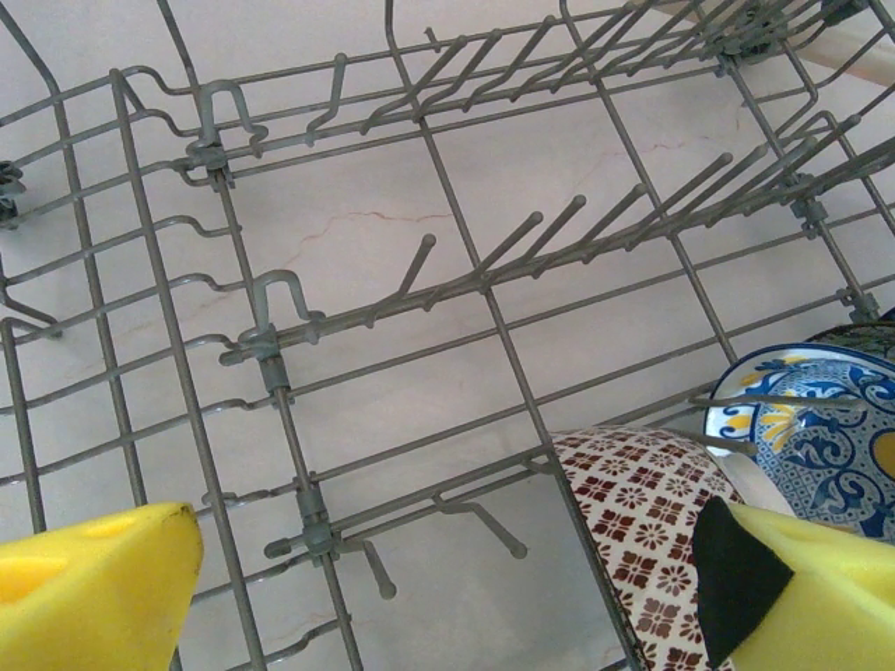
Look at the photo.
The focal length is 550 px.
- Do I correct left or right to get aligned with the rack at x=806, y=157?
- Right
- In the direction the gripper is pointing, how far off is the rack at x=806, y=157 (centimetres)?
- 26.7 centimetres
